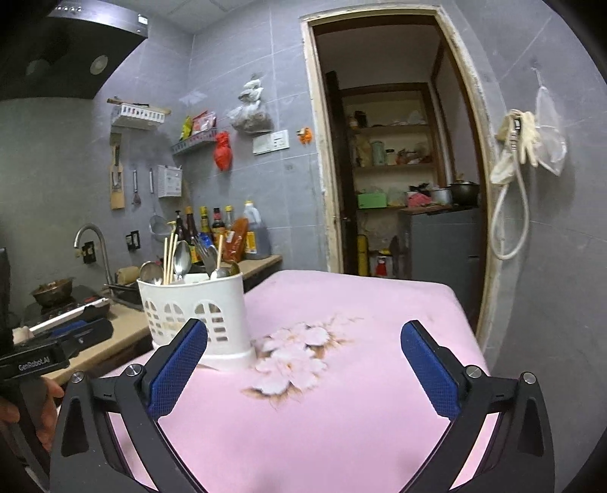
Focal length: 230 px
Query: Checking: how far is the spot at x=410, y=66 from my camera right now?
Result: approximately 147.5 cm
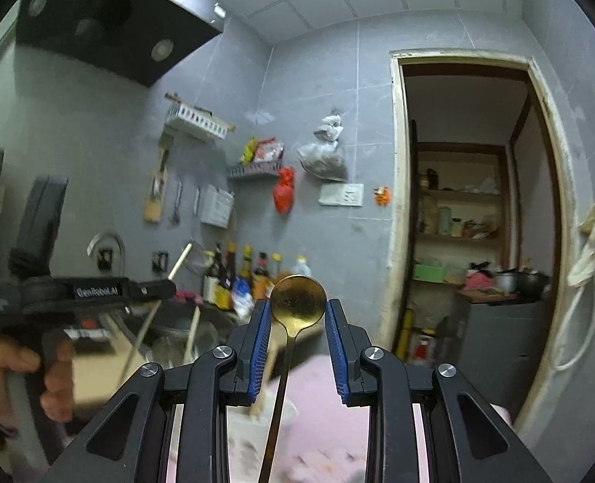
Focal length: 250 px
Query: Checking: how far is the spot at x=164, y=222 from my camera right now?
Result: approximately 86.6 cm
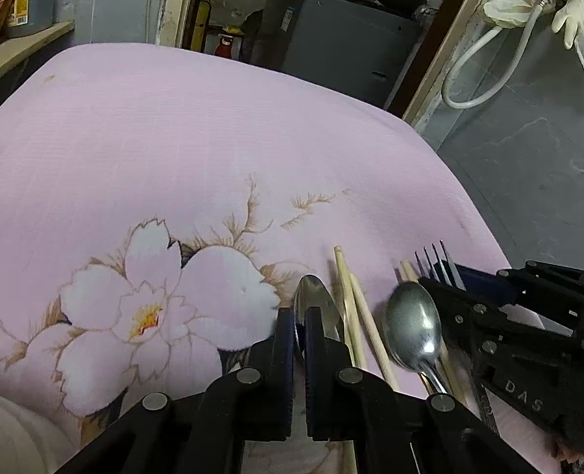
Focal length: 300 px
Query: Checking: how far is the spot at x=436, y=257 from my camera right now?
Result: approximately 18.9 cm
